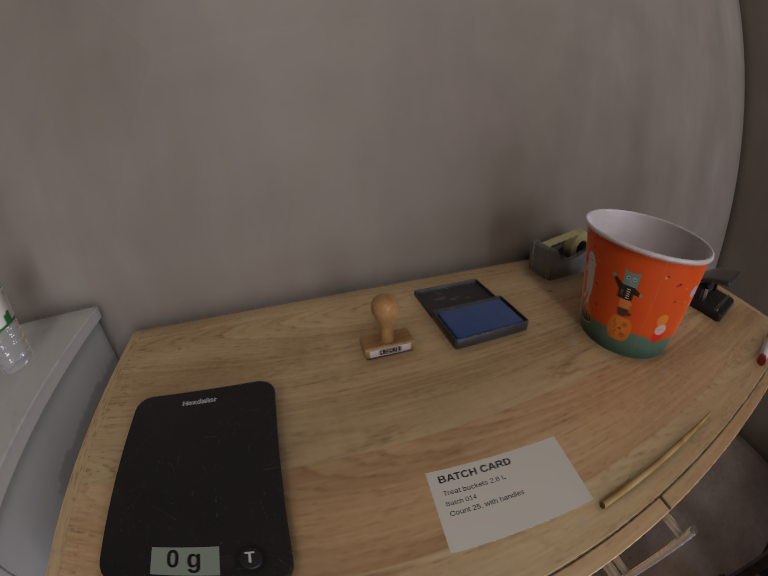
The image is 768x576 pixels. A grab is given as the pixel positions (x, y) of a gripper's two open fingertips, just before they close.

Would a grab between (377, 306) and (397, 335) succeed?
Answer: Yes

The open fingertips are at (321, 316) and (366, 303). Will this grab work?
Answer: No

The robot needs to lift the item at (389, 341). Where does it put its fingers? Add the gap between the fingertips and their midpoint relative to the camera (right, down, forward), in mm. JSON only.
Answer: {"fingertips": [[360, 324], [406, 311]], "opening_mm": 58, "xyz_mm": [0, 34, 389]}

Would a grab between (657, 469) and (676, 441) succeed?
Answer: No

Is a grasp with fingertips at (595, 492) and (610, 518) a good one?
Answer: No

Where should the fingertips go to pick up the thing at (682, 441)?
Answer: [[658, 445], [676, 464]]

